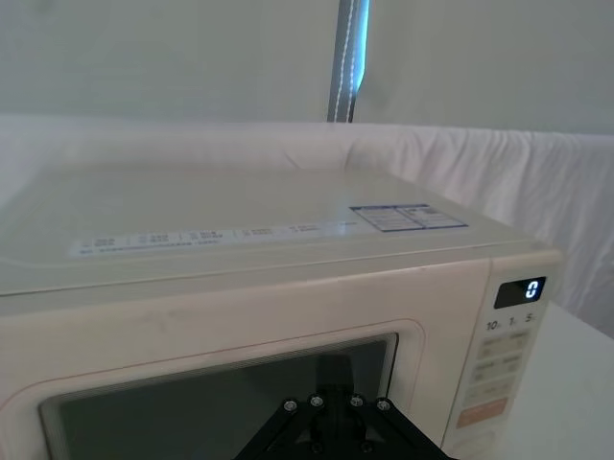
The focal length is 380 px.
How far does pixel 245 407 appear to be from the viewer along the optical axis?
24.9cm

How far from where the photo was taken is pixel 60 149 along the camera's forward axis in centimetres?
40.8

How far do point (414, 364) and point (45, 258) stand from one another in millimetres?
260

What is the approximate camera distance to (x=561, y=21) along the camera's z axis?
824 mm

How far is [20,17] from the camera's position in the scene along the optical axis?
0.56 m

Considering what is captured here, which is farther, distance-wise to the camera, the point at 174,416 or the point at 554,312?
the point at 554,312

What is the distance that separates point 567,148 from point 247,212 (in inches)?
25.92

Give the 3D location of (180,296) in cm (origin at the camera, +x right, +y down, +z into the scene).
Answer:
(-6.8, 3.5, 20.1)

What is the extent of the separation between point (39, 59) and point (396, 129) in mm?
565

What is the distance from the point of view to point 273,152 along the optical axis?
49.5cm

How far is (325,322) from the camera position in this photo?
0.24 metres

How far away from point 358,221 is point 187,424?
0.20 meters

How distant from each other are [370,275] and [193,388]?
5.03 inches

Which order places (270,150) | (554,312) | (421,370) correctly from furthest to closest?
(554,312)
(270,150)
(421,370)

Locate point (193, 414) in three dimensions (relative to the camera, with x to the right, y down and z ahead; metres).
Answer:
(-0.072, 0.115, 0.235)

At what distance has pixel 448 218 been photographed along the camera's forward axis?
0.36 metres

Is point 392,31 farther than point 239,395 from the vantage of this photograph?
Yes

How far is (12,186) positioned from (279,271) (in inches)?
13.72

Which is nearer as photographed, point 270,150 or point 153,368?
point 153,368

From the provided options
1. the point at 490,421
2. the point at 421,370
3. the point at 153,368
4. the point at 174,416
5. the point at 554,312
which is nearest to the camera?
the point at 153,368

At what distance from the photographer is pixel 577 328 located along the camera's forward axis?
0.65 m

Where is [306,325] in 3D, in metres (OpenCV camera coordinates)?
(-0.002, 0.058, 0.231)

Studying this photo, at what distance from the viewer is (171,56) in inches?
25.48
